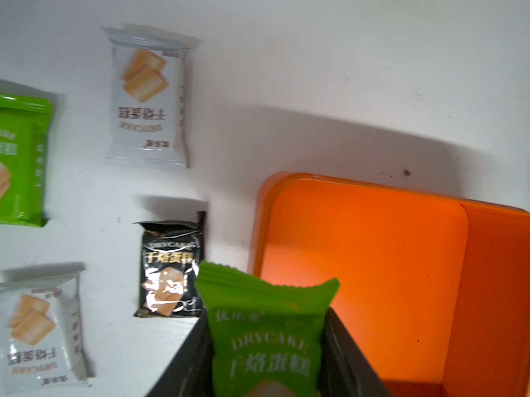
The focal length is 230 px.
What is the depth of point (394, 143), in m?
0.191
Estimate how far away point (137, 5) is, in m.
0.166
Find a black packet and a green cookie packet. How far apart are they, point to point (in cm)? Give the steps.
Black packet: pixel (172, 240), depth ≈ 15.8 cm
Green cookie packet: pixel (1, 123), depth ≈ 14.8 cm
Difference across the image ≈ 12.7 cm
Depth difference = 15.8 − 14.8 = 1.0 cm
Straight-line distance = √(difference across the image² + depth difference²) = √(12.7² + 1.0²) = 12.7 cm
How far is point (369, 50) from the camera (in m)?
0.185
